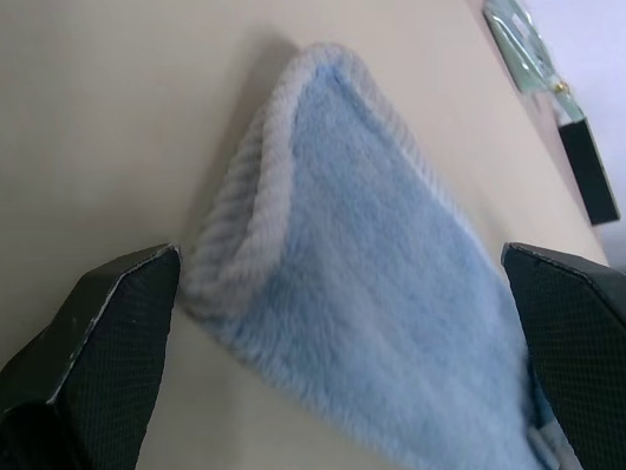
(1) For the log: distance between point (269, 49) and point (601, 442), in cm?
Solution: Straight line: 12.1 cm.
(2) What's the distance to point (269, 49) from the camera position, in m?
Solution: Point (269, 49) sits about 0.135 m away.
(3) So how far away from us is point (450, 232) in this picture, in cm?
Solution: Point (450, 232) sits about 19.9 cm away.
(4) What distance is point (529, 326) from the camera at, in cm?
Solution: 9.2 cm, roughly.
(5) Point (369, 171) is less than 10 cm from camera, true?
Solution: No
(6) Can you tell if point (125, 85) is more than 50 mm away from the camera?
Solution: Yes
